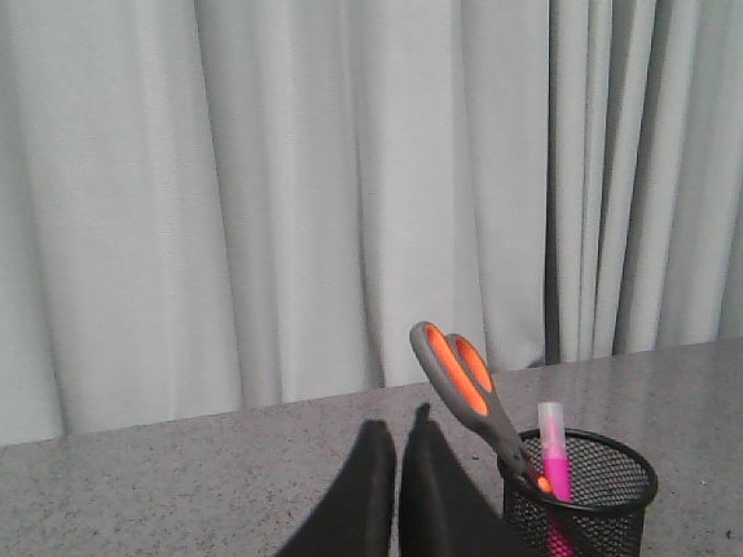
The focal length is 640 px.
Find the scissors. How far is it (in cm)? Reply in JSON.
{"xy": [457, 372], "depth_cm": 37.3}
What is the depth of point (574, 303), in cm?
78.3
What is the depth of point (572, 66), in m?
0.70
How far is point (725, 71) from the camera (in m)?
0.78
